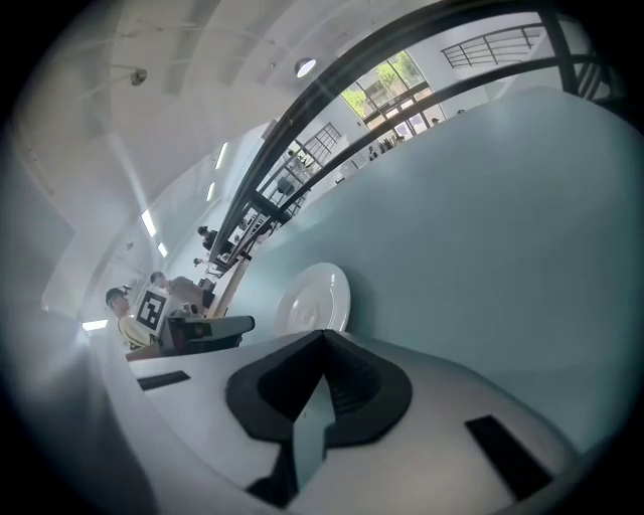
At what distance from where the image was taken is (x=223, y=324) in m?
0.195

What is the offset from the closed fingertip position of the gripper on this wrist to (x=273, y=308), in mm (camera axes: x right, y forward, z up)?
(-100, 198, -57)

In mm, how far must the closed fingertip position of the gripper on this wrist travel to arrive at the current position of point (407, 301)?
89

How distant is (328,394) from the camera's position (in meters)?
0.124

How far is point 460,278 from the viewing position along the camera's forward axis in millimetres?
104

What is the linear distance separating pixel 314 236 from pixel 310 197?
353.3 centimetres

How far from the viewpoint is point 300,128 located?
1.342ft

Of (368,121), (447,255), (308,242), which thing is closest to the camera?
(447,255)

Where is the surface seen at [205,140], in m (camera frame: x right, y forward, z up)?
(-2.161, 1.956, 2.131)

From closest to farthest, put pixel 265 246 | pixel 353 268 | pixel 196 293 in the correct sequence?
pixel 353 268, pixel 265 246, pixel 196 293

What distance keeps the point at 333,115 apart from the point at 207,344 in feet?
26.737

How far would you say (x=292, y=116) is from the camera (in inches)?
14.76

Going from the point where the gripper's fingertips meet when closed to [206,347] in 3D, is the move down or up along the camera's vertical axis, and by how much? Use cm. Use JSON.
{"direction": "down", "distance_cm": 8.8}

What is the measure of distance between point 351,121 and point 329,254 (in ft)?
26.492

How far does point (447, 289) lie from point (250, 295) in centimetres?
50.5

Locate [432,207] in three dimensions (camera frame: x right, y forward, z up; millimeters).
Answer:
(133, 159, 60)

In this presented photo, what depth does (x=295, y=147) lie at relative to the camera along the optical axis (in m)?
4.759

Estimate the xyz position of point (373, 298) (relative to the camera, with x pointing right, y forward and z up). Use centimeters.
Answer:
(5.4, 15.7, -4.5)

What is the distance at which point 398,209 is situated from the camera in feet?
0.650

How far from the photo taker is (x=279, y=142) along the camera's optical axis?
45.0cm

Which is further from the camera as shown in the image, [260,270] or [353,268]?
[260,270]

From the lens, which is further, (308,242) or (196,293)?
(196,293)

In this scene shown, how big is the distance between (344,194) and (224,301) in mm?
1085

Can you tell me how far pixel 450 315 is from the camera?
0.096 metres

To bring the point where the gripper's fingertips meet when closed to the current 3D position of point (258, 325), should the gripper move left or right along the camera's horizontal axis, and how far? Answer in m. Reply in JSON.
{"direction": "left", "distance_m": 0.142}

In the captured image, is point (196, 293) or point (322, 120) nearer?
point (196, 293)

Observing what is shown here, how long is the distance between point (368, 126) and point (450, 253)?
8.448 meters
